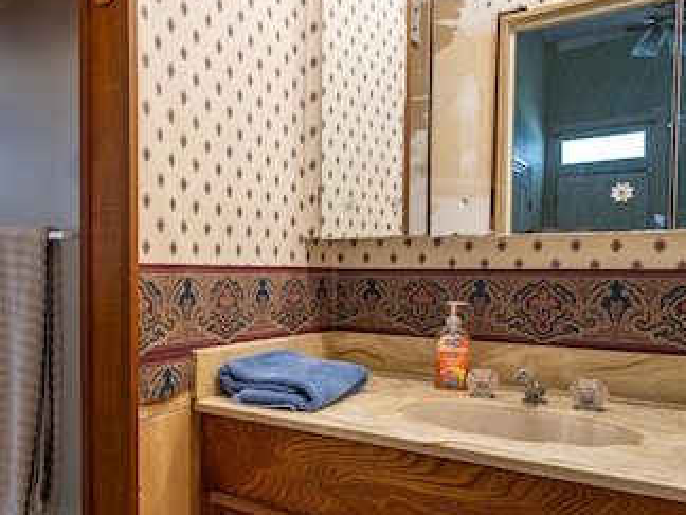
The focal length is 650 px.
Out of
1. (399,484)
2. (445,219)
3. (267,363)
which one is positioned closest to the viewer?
(399,484)

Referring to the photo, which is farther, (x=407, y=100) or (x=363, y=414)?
(x=407, y=100)

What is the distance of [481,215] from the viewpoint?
145cm

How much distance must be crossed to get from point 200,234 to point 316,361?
364 mm

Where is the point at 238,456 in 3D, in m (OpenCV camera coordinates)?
(-0.19, 0.36, 1.13)

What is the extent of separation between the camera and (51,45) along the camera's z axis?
1339mm

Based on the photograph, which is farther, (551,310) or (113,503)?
(551,310)

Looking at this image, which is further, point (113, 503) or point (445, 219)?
point (445, 219)

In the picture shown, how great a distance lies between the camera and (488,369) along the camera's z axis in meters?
1.38

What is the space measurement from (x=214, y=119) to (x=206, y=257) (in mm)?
261

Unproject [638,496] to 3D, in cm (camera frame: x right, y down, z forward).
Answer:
(35, 29, 85)

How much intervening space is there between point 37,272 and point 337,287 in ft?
2.35

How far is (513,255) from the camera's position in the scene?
142cm

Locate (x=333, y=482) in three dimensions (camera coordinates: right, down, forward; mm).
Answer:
(-19, 363, 1038)

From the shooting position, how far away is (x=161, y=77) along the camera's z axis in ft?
3.59

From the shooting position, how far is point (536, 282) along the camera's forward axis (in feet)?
4.59

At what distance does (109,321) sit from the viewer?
1040mm

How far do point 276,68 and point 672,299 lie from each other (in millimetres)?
879

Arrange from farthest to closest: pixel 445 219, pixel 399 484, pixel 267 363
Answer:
pixel 445 219
pixel 267 363
pixel 399 484

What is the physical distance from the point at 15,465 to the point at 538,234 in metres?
1.18

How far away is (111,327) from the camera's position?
3.41 ft

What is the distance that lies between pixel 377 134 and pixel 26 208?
83 centimetres

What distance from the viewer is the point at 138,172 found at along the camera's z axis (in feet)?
3.41
